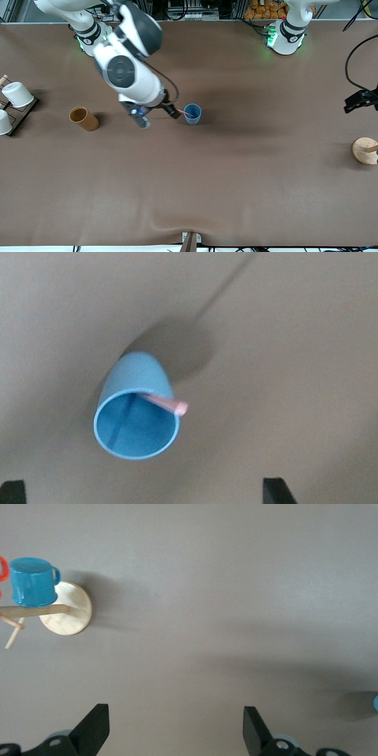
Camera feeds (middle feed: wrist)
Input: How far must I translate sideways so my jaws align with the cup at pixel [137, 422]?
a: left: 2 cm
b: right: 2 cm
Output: a
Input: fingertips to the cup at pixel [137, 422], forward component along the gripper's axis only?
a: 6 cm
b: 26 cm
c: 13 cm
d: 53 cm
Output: b
